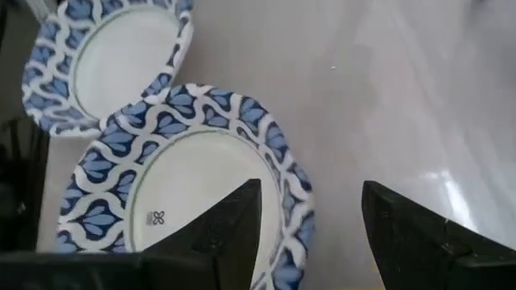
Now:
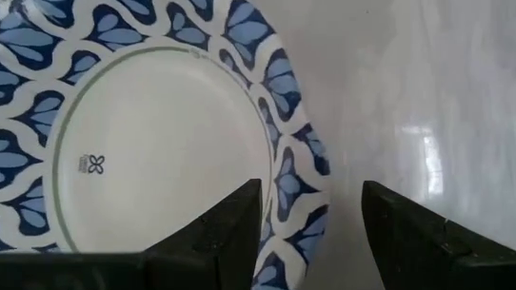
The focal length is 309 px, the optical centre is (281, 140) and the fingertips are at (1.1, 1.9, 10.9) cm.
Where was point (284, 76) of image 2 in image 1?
[277, 137]
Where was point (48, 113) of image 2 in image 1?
[126, 185]
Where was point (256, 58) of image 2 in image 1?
[259, 129]
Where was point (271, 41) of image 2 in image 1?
[267, 117]
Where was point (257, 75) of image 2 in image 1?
[261, 139]
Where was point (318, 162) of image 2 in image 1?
[303, 184]
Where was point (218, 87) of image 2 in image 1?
[238, 153]
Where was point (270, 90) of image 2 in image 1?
[270, 147]
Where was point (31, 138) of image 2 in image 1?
[117, 203]
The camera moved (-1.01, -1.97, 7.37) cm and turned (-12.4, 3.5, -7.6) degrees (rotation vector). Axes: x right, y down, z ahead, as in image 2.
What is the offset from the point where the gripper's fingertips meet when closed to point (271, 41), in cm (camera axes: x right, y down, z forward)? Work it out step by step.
In image 1: (267, 117)
Lens distortion: small, but there's too little parallax to triangulate reliably
Depth by eye ≈ 13.1 cm
Right of the camera = (x − centre x) × depth ÷ focal length = (271 − 281) × 13.1 ÷ 309 = -0.4 cm
Down from the camera = (y − centre y) × depth ÷ focal length = (41 − 140) × 13.1 ÷ 309 = -4.2 cm
Offset = (right, down, depth) − fingertips = (-0.4, -4.2, 13.1) − (1.1, 1.9, 10.9) = (-1.5, -6.1, 2.2) cm
Between the fingers? no
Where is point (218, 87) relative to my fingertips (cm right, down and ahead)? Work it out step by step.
In image 1: (238, 153)
Lens distortion: small
Corrected for the turn = (238, 153) rotated by (12.4, -3.5, 7.6) degrees = (221, 78)
Disparity in y = 78 − 87 = -9 px, too small to triangulate
Depth by eye ≈ 17.0 cm
Right of the camera = (x − centre x) × depth ÷ focal length = (218 − 281) × 17.0 ÷ 309 = -3.5 cm
Down from the camera = (y − centre y) × depth ÷ focal length = (87 − 140) × 17.0 ÷ 309 = -2.9 cm
Offset = (right, down, depth) − fingertips = (-3.5, -2.9, 17.0) − (1.1, 1.9, 10.9) = (-4.6, -4.8, 6.1) cm
Between the fingers? no
